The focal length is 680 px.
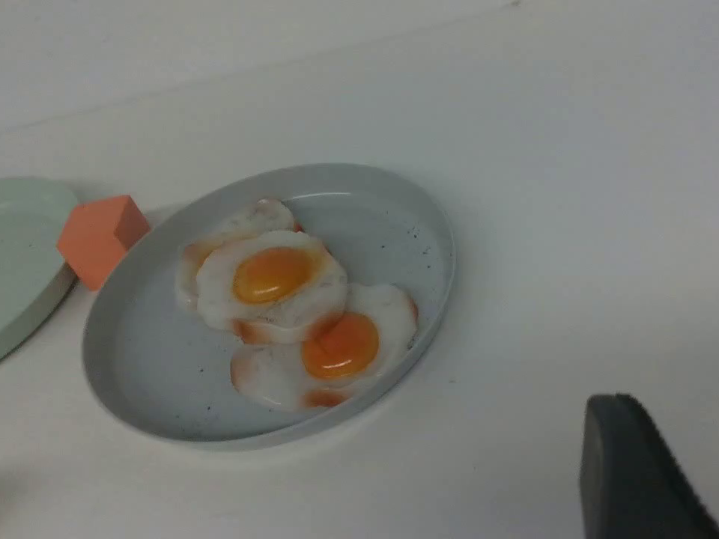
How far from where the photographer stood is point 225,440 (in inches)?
10.81

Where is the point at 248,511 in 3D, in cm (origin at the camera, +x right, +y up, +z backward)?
(-4.4, -9.7, -27.4)

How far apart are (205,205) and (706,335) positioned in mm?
277

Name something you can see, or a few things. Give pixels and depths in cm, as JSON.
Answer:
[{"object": "grey speckled plate", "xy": [401, 224], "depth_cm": 37.3}]

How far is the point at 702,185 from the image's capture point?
0.339m

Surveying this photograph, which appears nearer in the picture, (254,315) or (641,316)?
(641,316)

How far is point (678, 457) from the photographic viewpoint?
0.242m

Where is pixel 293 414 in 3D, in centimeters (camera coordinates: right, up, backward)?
(-2.9, -6.3, -29.9)

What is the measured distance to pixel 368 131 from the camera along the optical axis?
0.457 meters

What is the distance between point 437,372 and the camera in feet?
0.979

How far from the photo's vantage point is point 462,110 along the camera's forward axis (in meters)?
0.447

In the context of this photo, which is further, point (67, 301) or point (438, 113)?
point (438, 113)

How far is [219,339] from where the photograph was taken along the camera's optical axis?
1.132 ft

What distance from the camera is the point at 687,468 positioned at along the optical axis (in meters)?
0.238

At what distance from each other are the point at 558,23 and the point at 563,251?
0.245 metres

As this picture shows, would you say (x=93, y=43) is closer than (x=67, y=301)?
No

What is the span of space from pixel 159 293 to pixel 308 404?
0.416 feet

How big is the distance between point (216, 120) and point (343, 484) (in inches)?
13.14
